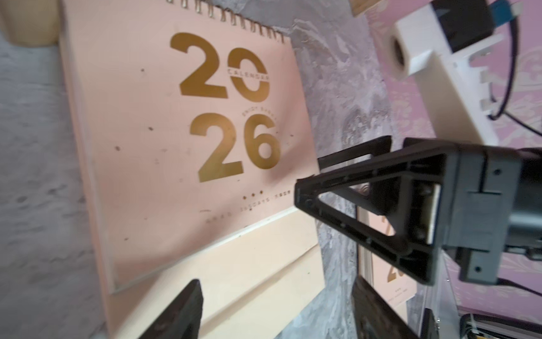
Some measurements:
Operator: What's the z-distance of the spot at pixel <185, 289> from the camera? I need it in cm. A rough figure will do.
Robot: About 9 centimeters
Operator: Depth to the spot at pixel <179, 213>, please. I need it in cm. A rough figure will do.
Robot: About 11 centimeters
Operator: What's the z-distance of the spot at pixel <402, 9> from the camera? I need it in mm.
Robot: About 400 millimeters
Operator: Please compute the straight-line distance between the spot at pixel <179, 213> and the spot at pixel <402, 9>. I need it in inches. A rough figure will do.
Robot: About 21 inches
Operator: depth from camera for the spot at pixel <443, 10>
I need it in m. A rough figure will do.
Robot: About 0.11 meters
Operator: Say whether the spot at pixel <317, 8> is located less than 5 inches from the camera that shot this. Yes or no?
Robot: No
